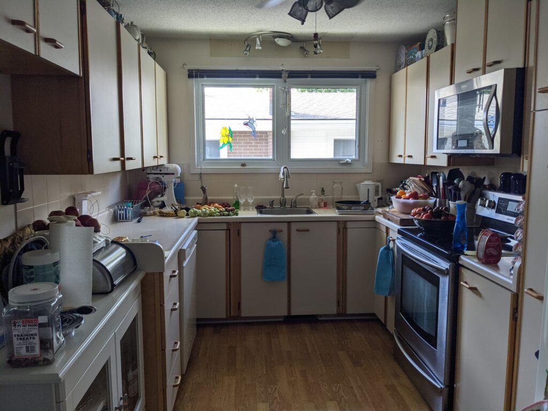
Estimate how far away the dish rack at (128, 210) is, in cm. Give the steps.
Endpoints: (113, 206), (144, 206)
Physical size ≈ 23.7 cm
Apparent size = 144 - 113 = 31 px
Focal length ≈ 430 px
Distance from the camera = focal length * physical size / apparent size = 430 * 23.7 / 31 = 328.7 cm
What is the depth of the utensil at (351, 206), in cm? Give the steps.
Endpoints: (334, 205), (371, 206)
Physical size ≈ 31.9 cm
Apparent size = sqrt((371 - 334)^2 + (206 - 205)^2) = 37 px
Distance from the camera = focal length * physical size / apparent size = 430 * 31.9 / 37 = 370.7 cm
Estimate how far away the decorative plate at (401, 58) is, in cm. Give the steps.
Endpoints: (401, 45), (400, 69)
Physical size ≈ 21.7 cm
Apparent size = sqrt((401 - 400)^2 + (69 - 45)^2) = 24 px
Distance from the camera = focal length * physical size / apparent size = 430 * 21.7 / 24 = 388.8 cm
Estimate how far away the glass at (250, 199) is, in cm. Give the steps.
Endpoints: (250, 186), (250, 209)
Physical size ≈ 21.2 cm
Apparent size = 209 - 186 = 23 px
Distance from the camera = focal length * physical size / apparent size = 430 * 21.2 / 23 = 396.3 cm
